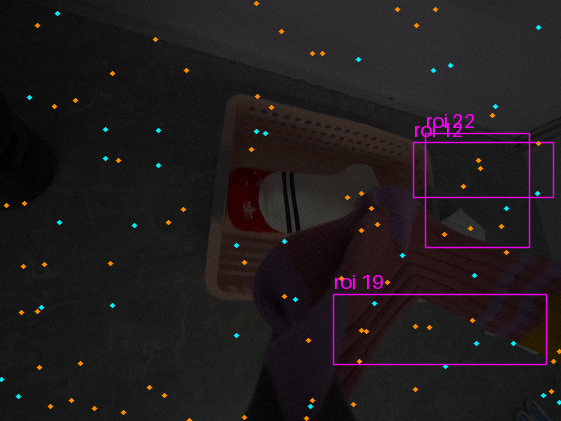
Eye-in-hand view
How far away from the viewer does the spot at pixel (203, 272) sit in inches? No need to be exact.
around 12 inches

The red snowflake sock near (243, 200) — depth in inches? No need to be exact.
around 12 inches

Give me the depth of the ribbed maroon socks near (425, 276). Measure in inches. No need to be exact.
around 6 inches

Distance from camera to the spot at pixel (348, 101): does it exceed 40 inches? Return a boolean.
false

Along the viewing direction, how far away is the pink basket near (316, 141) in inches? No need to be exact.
around 14 inches

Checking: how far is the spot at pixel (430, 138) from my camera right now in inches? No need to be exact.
around 19 inches

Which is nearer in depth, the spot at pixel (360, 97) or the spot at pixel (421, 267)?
the spot at pixel (421, 267)

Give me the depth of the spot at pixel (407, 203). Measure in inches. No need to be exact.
around 6 inches

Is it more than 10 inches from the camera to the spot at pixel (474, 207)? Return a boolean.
true

